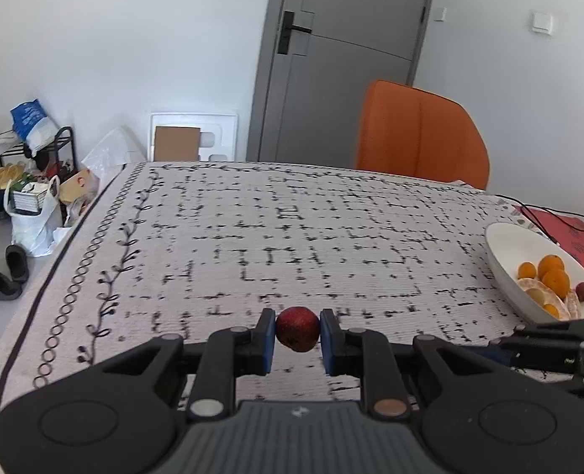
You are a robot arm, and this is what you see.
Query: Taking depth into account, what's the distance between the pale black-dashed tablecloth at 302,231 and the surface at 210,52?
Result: roughly 1.415 m
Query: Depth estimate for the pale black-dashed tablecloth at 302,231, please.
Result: roughly 0.320 m
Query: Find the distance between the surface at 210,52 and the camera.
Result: roughly 1.321 m
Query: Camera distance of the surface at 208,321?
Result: roughly 0.202 m
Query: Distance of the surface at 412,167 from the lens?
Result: roughly 0.802 m
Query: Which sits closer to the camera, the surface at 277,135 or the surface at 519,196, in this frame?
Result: the surface at 519,196
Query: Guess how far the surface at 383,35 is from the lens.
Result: roughly 1.397 m
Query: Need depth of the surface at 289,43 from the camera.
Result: roughly 1.360 m
